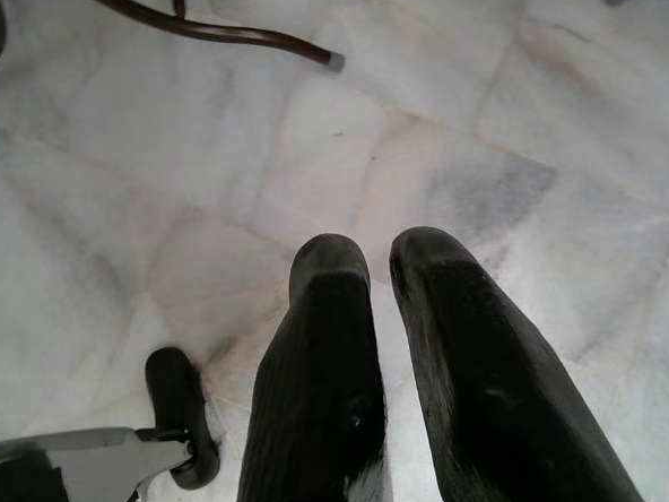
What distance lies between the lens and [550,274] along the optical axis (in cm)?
65.1

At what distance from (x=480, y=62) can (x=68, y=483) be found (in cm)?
71.0

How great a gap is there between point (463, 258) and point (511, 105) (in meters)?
0.678

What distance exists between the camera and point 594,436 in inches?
2.28

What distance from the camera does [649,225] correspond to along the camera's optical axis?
64.8 centimetres

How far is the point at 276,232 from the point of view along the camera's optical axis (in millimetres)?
677

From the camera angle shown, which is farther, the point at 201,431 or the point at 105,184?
the point at 105,184

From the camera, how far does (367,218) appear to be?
0.671 metres

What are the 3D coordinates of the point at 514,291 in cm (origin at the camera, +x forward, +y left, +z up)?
(65.1, -25.6, -5.7)

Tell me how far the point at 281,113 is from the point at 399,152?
189 millimetres

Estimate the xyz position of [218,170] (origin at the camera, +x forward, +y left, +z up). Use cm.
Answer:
(69.2, 17.6, 12.3)

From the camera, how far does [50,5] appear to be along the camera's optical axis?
31.69 inches

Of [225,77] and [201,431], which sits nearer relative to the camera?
[201,431]

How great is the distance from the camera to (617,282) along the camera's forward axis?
644mm

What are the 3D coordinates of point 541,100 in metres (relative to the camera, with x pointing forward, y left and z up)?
(0.672, -0.308, 0.224)

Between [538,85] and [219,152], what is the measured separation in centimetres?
49.0

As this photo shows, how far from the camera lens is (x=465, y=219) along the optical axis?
663 mm

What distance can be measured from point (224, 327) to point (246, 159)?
0.827 ft

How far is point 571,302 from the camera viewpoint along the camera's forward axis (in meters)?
0.646

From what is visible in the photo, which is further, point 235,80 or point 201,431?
point 235,80

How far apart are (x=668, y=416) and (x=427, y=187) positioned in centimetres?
44.9
